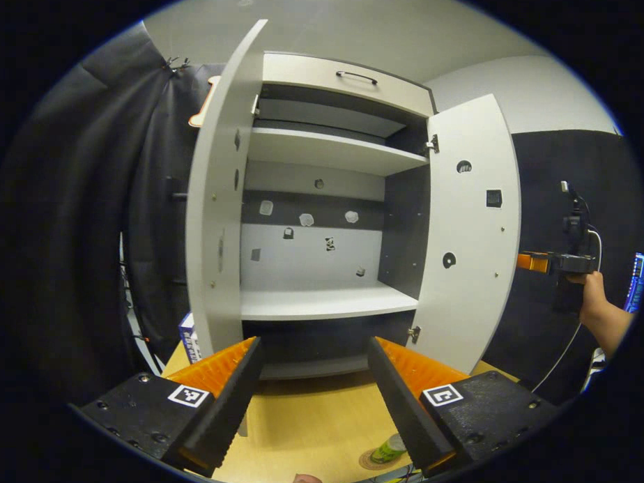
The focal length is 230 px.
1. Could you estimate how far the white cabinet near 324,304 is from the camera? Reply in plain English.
The white cabinet near 324,304 sits 20.8 in from the camera.
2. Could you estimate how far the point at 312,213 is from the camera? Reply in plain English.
The point at 312,213 sits 28.2 in from the camera.
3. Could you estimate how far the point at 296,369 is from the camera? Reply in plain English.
The point at 296,369 sits 18.8 in from the camera.
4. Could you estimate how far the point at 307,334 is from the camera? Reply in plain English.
The point at 307,334 sits 26.6 in from the camera.
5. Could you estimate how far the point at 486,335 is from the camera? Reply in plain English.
The point at 486,335 sits 11.9 in from the camera.
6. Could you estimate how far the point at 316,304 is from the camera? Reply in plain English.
The point at 316,304 sits 20.4 in from the camera.
